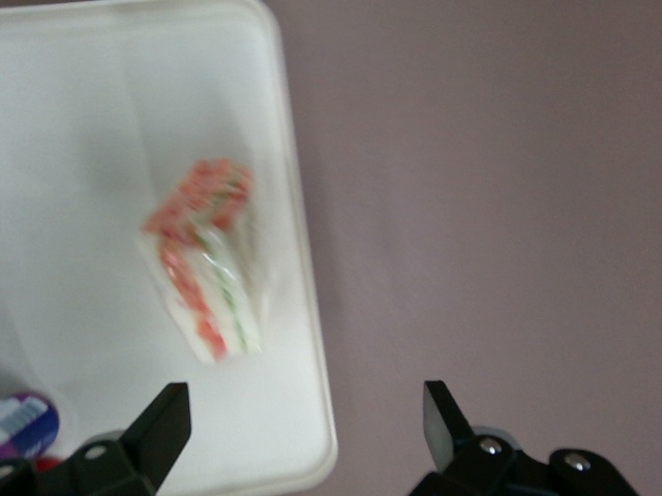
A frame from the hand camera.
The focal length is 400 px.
Quick one: depth of the beige tray located at (103, 124) in centimeters? Digits only. 28.4
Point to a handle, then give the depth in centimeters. not in the image
Find a sandwich and give the pixel. (207, 269)
